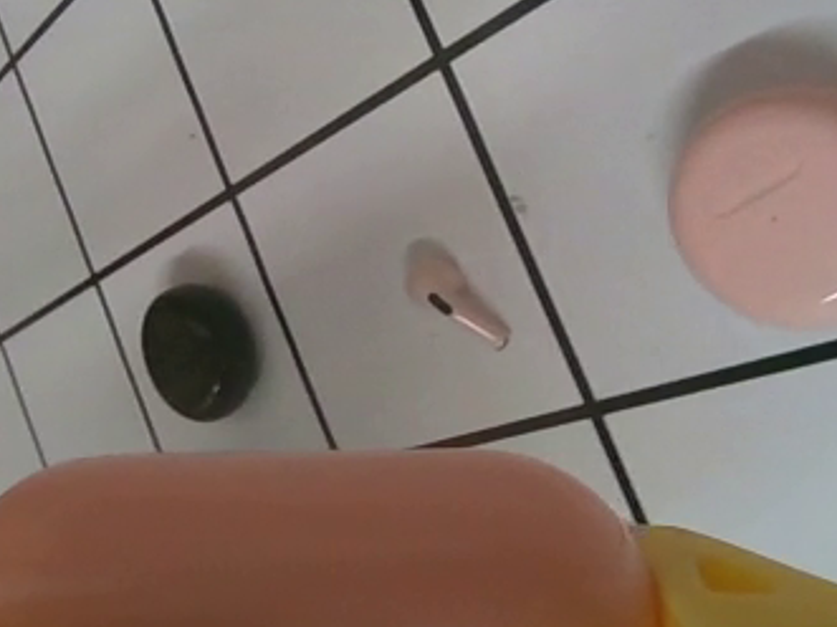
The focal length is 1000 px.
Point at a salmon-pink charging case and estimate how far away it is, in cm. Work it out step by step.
Pixel: (800, 195)
Endpoints: (802, 89), (802, 327)
Span in the image = 327 - 89 = 238 px
Actual span ~ 4.8 cm
Depth = focal length * actual span / span in the image = 1000 * 4.8 / 238 = 20.2 cm
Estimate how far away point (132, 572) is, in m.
0.078
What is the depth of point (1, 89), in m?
0.438
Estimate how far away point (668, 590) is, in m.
0.078
